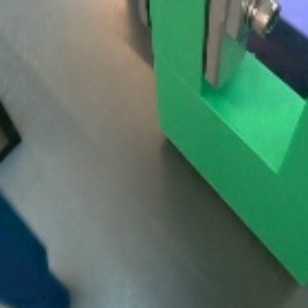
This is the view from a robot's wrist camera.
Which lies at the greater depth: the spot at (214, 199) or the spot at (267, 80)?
the spot at (214, 199)
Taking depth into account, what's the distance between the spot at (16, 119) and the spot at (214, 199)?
128mm
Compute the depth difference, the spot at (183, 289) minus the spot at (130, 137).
-31mm
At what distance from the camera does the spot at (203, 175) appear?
196mm
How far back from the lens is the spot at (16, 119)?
220mm
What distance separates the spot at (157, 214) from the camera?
195mm
